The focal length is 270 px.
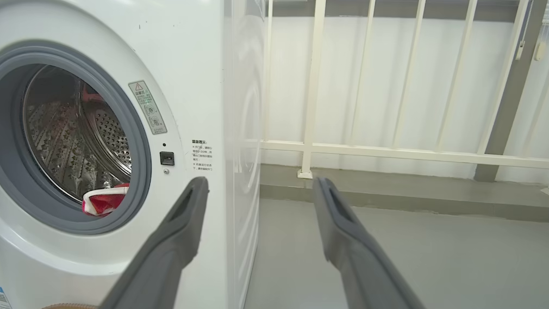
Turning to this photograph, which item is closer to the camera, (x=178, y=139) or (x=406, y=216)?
(x=178, y=139)

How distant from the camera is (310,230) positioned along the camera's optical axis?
1.066 m

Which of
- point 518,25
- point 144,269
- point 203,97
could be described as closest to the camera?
point 144,269

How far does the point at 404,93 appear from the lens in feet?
4.073

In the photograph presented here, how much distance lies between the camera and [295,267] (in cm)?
86.5

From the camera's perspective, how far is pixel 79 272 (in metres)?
0.483

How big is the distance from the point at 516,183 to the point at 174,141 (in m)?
1.719

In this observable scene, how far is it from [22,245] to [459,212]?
1522 mm

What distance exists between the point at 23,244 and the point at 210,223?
1.366ft

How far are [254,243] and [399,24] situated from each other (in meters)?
1.132

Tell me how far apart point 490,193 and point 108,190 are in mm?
1549

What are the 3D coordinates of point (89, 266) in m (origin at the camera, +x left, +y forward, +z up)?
(0.367, 0.489, -0.223)

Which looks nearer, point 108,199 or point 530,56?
point 108,199

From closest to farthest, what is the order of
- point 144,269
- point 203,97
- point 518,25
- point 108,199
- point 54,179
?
point 144,269
point 203,97
point 108,199
point 54,179
point 518,25

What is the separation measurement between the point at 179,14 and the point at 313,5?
1.063 meters

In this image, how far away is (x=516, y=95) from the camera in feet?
4.266

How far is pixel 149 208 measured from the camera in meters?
0.442

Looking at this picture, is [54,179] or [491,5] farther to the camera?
[491,5]

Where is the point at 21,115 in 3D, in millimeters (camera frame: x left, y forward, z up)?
(509, 489, 79)

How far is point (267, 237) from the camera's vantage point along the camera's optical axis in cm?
100.2

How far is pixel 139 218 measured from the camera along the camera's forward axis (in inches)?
17.77

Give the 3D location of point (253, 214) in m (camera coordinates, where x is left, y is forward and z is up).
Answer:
(0.061, 0.730, -0.166)

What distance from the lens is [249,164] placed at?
57.7 cm
